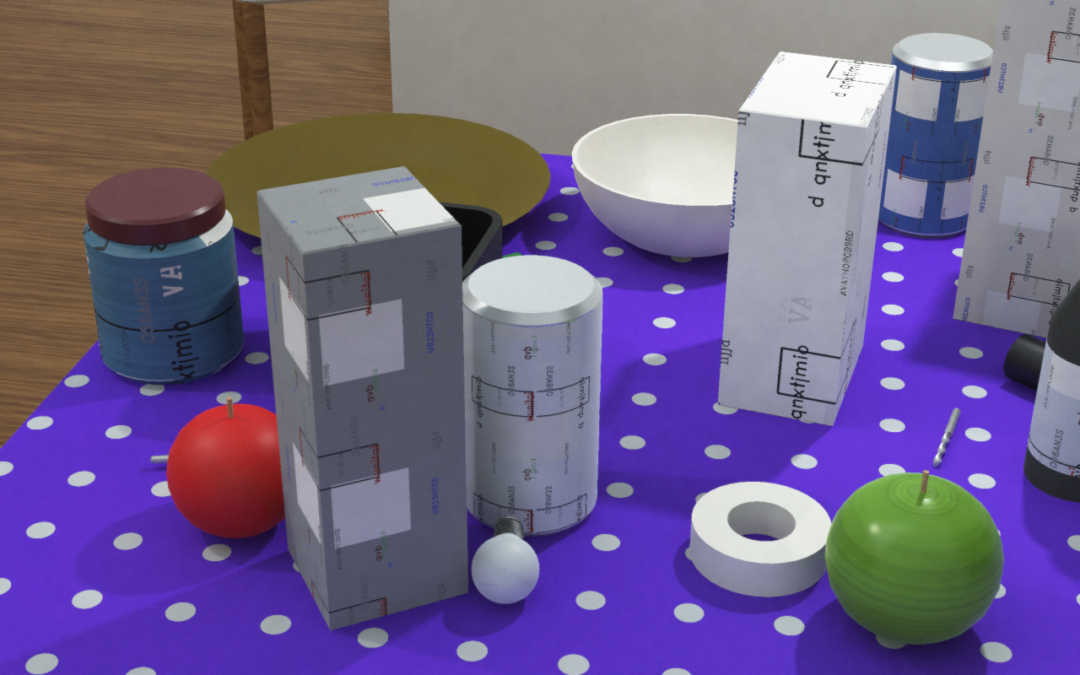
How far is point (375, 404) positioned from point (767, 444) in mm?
262

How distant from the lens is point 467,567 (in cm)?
72.1

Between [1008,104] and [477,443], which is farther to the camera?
[1008,104]

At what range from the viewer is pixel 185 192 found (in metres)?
0.87

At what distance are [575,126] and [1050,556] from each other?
85.6cm

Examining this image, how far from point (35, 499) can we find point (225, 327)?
0.15 meters

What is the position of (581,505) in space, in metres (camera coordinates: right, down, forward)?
(0.020, 0.081, 0.767)

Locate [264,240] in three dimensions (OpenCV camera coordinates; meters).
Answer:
(-0.116, -0.041, 0.670)

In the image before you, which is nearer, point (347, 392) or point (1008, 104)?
point (347, 392)

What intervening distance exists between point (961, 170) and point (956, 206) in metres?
0.03

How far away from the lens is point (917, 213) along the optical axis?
1048mm

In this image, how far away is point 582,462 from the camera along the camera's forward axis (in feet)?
2.48

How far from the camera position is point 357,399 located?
2.148 feet

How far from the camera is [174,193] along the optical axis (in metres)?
0.87

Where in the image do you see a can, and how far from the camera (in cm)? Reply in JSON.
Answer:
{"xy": [934, 133], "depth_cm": 102.0}

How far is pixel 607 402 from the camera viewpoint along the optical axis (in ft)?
2.87

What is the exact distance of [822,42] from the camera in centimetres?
144.2

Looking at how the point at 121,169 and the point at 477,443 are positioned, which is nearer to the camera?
the point at 477,443
